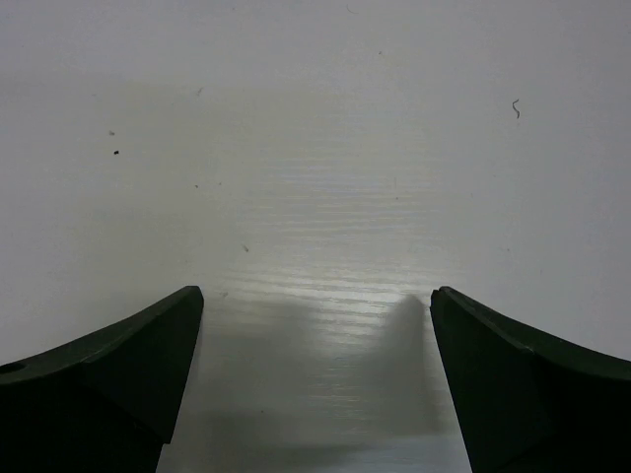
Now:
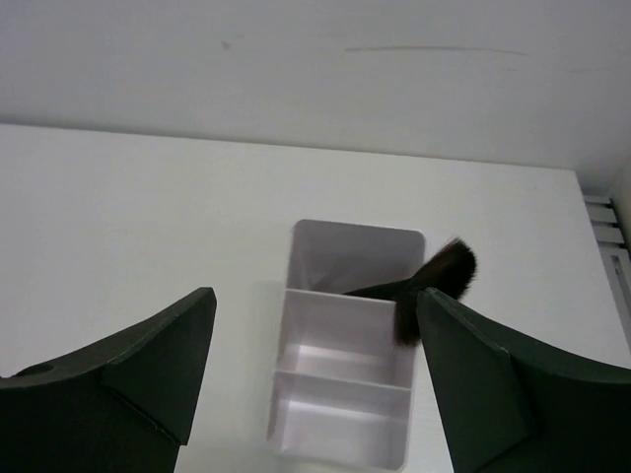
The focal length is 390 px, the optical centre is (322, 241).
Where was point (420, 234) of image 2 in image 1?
out of view
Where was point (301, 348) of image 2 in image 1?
out of view
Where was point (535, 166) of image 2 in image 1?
out of view
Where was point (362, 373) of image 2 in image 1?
out of view
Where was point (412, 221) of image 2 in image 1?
out of view
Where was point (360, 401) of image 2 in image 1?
out of view
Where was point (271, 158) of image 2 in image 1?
out of view
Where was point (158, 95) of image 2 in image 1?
out of view
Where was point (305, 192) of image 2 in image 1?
out of view
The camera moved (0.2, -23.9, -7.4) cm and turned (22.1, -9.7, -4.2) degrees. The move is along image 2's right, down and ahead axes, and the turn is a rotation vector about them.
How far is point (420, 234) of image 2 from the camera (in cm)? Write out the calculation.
Match in image 1: out of view, so can't triangulate
Depth ≈ 26.8 cm
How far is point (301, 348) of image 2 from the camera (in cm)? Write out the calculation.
Match in image 1: out of view, so can't triangulate
Depth ≈ 35.7 cm
